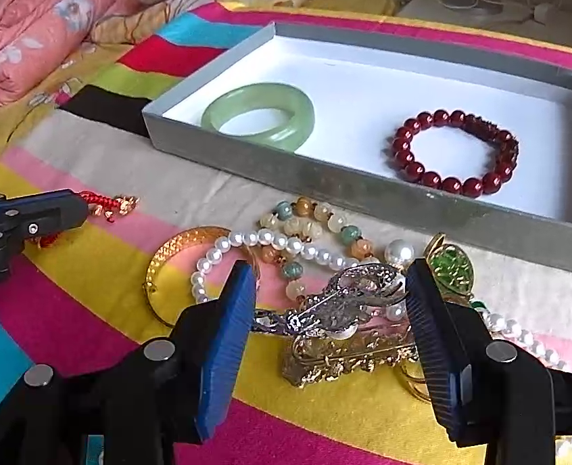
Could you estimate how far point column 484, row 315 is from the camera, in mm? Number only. 161
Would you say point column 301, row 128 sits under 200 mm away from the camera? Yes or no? No.
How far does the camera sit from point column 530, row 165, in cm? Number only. 22.0
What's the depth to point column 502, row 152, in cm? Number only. 21.8
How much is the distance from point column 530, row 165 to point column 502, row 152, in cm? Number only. 2.3
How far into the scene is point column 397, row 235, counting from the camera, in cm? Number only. 20.4
